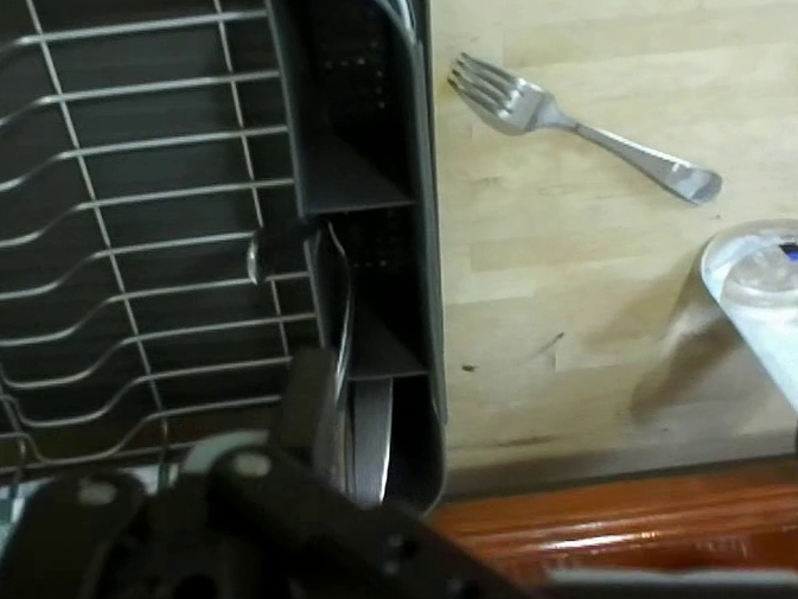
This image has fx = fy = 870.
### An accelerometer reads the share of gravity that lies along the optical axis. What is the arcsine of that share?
about 55°

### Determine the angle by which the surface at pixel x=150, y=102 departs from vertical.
about 87°

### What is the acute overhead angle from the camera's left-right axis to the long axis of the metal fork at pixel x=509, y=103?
about 24°

